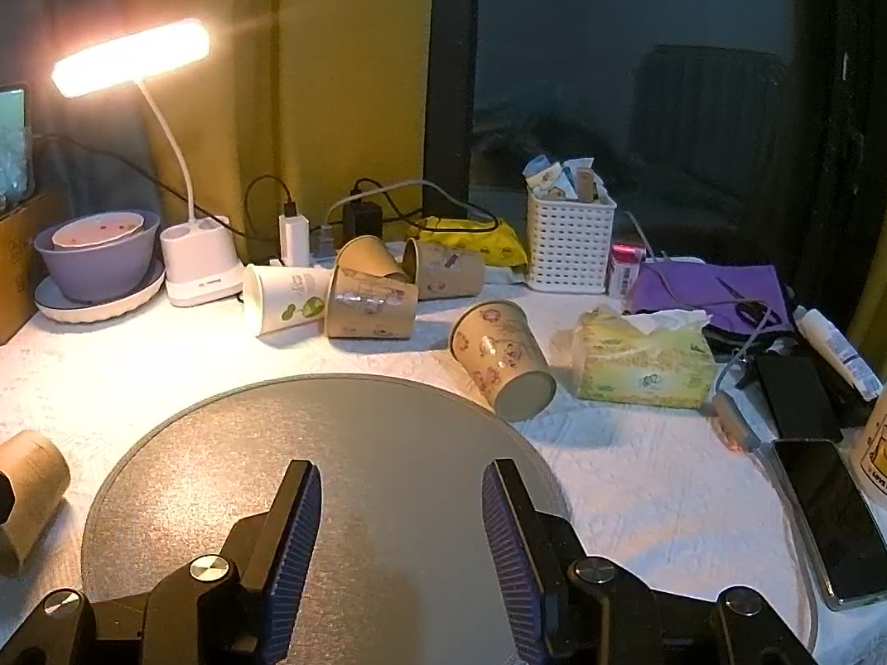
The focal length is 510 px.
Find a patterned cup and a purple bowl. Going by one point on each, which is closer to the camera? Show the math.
Patterned cup: pixel (492, 340), depth ~ 39.3 cm
Purple bowl: pixel (87, 273), depth ~ 49.6 cm
Depths: 39.3 < 49.6
Closer to the camera: patterned cup
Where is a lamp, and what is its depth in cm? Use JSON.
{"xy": [202, 266], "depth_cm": 59.4}
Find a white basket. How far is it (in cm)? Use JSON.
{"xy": [571, 236], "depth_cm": 57.4}
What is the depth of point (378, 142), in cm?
59.1
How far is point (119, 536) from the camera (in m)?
0.274
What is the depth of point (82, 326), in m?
0.505
